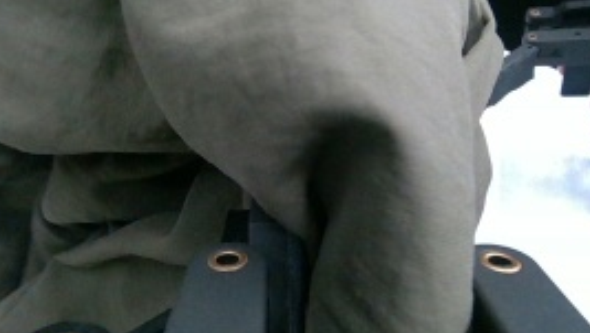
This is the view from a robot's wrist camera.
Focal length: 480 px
Seen from the camera, the cloth at (188, 91) lies at a depth of 72 mm.
From the viewpoint of this photo, the surface at (376, 159) is 66 mm away.
The estimated depth of the surface at (272, 89) from the camera is 67 mm.
The estimated depth of the surface at (188, 272) from the camera is 73 mm.
The cloth at (188, 91) and the surface at (376, 159) sit about 30 mm from each other.
The camera's distance to the surface at (336, 228) comes out to 71 mm.
The real-world distance between the surface at (279, 259) and the surface at (332, 226) is approximately 15 mm.
